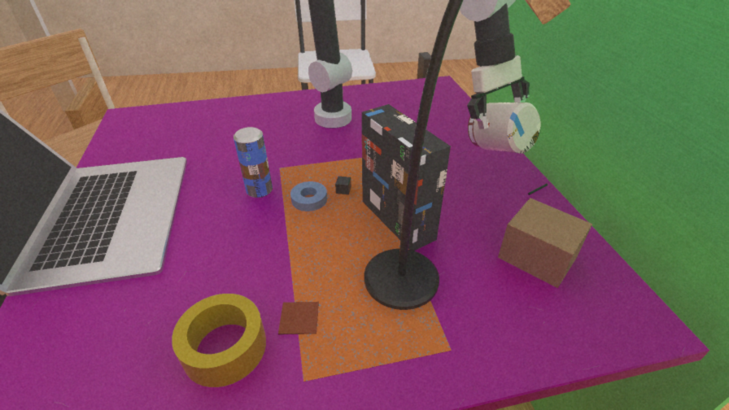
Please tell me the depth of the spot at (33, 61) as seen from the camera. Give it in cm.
164.5
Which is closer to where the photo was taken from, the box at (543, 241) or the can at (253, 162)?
box
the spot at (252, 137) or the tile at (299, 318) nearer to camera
tile at (299, 318)
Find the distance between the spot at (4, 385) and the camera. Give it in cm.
54.0
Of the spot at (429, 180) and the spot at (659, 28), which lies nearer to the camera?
spot at (429, 180)
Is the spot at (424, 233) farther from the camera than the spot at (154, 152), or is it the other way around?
spot at (154, 152)
